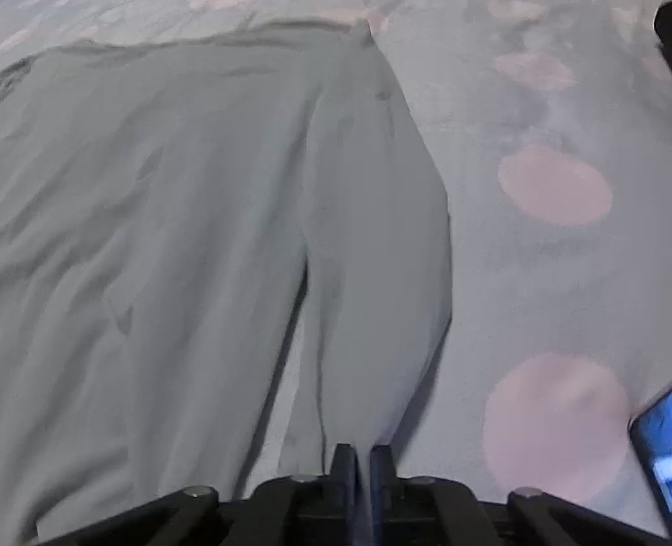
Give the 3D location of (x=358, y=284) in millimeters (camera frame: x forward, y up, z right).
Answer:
(231, -5, 11)

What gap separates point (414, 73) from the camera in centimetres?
35.4

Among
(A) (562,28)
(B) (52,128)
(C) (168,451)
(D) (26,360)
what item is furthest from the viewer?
(A) (562,28)

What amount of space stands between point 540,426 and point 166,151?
10.99 inches

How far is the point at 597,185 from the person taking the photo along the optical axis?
10.70 inches

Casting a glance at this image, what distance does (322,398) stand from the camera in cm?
18.7

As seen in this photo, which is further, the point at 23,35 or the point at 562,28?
the point at 23,35

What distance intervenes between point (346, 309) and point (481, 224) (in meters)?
0.09

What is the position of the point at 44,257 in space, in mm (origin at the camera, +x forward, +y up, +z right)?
(259, 15, -178)

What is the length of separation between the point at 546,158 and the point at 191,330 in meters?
0.24

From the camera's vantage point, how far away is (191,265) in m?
0.25

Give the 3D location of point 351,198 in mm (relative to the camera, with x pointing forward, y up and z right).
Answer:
(267, 41, 8)

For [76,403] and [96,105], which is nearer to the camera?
[76,403]

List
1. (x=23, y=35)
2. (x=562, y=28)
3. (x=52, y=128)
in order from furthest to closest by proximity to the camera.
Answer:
1. (x=23, y=35)
2. (x=562, y=28)
3. (x=52, y=128)

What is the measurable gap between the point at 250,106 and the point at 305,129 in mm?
54

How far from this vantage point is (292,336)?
0.724 feet

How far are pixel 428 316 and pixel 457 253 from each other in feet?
0.14

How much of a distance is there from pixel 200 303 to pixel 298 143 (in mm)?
127

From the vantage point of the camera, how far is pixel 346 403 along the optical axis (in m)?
0.18

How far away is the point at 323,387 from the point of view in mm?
192

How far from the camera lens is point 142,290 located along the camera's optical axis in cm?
23.7

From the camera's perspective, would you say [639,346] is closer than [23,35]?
Yes

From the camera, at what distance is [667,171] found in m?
0.28
